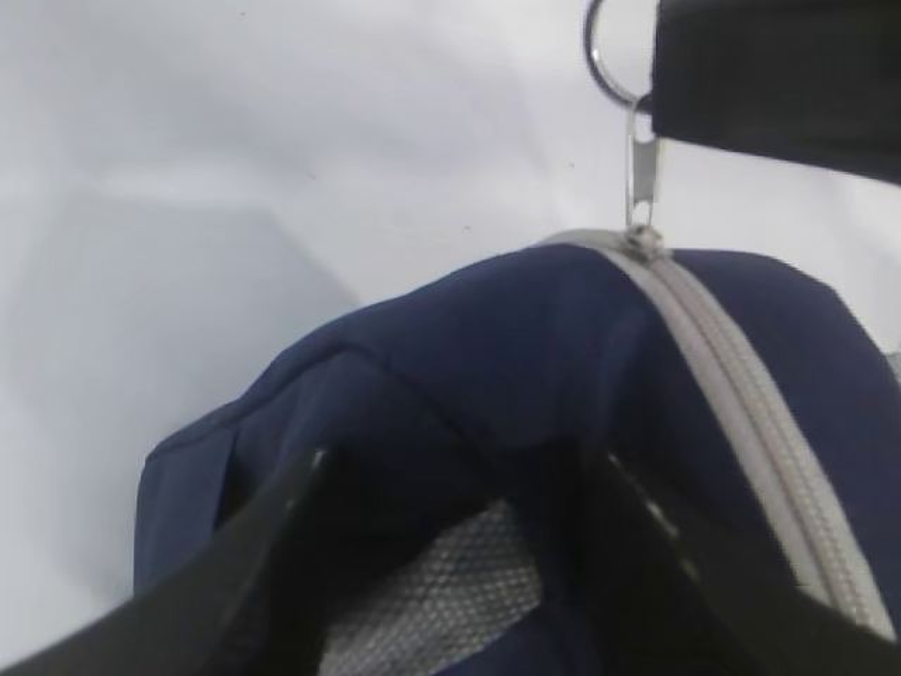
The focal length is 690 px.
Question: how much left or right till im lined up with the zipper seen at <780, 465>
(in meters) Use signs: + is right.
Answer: +0.046

